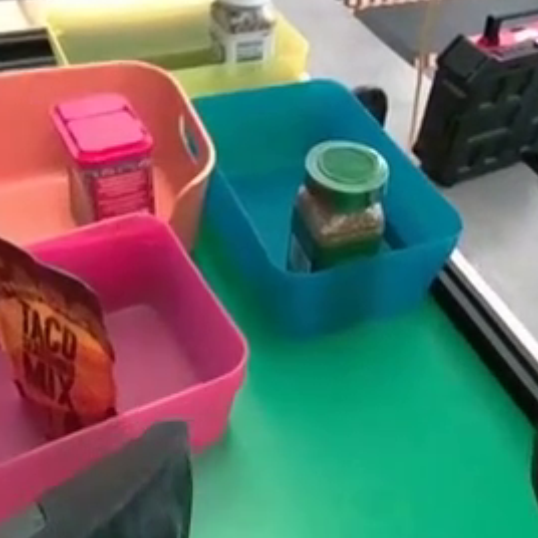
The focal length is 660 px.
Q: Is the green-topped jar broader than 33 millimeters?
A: Yes
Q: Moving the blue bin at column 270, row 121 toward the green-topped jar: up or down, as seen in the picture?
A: Down
